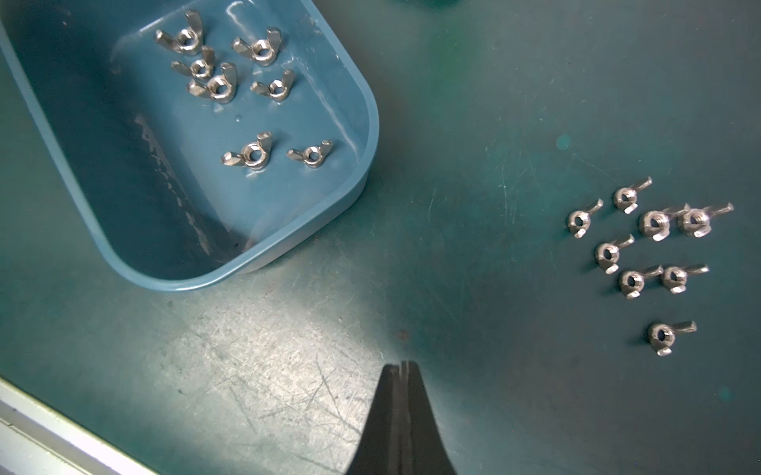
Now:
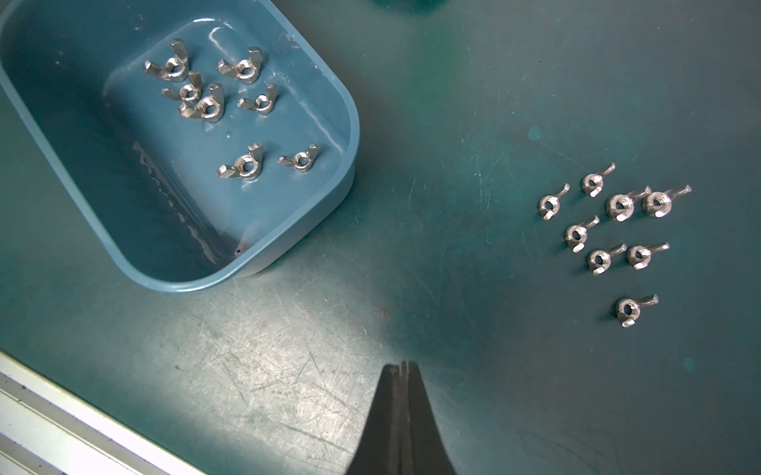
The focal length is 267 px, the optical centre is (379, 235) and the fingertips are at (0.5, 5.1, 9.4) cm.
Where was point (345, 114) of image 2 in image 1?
[364, 110]
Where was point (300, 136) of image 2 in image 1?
[314, 129]
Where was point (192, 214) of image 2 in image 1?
[191, 199]
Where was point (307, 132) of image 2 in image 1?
[321, 126]
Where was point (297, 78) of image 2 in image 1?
[316, 66]
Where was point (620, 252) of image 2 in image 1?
[655, 274]
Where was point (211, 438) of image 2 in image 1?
[217, 468]
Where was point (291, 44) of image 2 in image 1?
[313, 29]
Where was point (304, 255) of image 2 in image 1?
[316, 269]
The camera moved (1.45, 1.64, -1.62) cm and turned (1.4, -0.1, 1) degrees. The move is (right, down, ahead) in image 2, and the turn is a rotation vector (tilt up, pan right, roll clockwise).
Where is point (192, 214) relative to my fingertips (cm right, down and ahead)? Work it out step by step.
In image 1: (191, 199)
Lens distortion: small
Corrected for the turn = (191, 199) rotated by (-1.4, 0.1, -1) degrees = (192, 209)
Shift in y = 209 - 214 = -5 px, too small to triangulate
Estimated depth ≈ 22.7 cm
Right of the camera = (x - centre x) × depth / focal length = (192 - 379) × 22.7 / 267 = -15.9 cm
Down from the camera = (y - centre y) × depth / focal length = (214 - 235) × 22.7 / 267 = -1.8 cm
From the fingertips = (right, down, depth) - fingertips = (-15.9, -1.8, 22.7) - (0.5, 5.1, 9.4) = (-16.4, -6.9, 13.3) cm
Is that point where the fingertips would close? no
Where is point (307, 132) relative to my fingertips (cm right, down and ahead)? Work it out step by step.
In image 1: (321, 126)
Lens distortion: small, but non-square pixels can throw off triangulation
Estimated depth ≈ 24.6 cm
Right of the camera ≈ -6.6 cm
Down from the camera ≈ -8.9 cm
From the fingertips = (right, down, depth) - fingertips = (-6.6, -8.9, 24.6) - (0.5, 5.1, 9.4) = (-7.1, -14.0, 15.2) cm
Is that point where the fingertips would close? no
